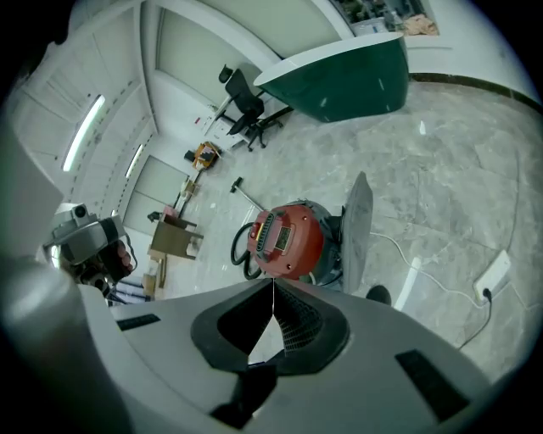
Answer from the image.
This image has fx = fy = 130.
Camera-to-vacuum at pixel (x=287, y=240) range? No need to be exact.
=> I'd estimate 0.31m.
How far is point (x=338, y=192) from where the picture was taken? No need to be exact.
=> That's 0.72m.
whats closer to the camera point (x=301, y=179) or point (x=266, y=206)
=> Point (x=301, y=179), by the look of it.
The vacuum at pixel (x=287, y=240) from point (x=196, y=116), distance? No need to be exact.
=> Roughly 3.75m.
